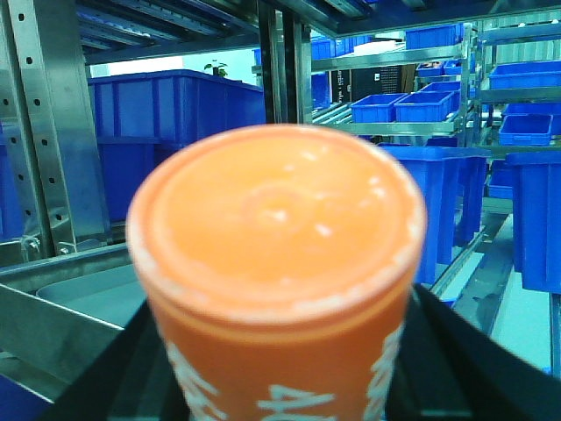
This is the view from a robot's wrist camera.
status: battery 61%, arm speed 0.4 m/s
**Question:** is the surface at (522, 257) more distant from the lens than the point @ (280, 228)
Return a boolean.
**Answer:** True

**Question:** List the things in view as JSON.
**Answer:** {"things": ["blurry orange object", "dark gripper fingers", "blue bins", "metal shelves", "metal posts"]}

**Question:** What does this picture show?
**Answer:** A blurry orange object is held close to the camera, in front of metal racks with many blue bins.

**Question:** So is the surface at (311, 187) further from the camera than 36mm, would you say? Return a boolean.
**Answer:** True

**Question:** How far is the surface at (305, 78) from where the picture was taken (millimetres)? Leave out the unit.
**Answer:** 1066

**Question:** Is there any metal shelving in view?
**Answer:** Yes, there is metal shelving in view.

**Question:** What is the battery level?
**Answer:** The battery level is 61%.

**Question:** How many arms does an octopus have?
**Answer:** An octopus has eight arms.

